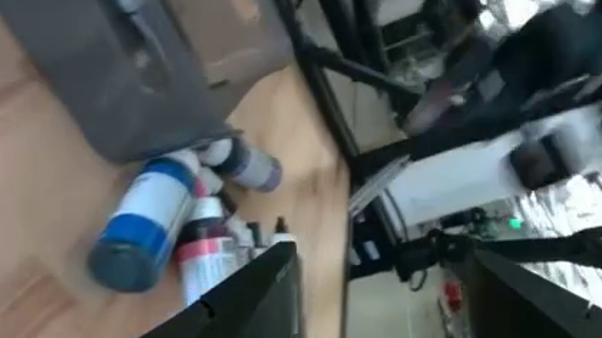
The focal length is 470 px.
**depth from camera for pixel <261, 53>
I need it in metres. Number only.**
0.39

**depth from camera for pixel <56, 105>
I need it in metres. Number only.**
0.20

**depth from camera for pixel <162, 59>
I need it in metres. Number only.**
0.25

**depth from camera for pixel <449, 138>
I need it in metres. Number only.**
0.82

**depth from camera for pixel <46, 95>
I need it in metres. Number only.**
0.20

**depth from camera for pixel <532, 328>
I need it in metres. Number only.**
0.07

